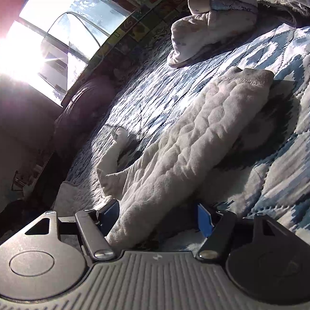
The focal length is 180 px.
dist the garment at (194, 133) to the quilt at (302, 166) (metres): 0.10
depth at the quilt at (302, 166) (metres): 0.09
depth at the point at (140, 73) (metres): 1.05
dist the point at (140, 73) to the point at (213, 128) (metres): 1.04
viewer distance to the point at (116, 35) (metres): 1.37
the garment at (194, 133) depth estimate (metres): 0.17
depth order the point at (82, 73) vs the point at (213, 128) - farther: point at (82, 73)
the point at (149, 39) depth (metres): 1.46
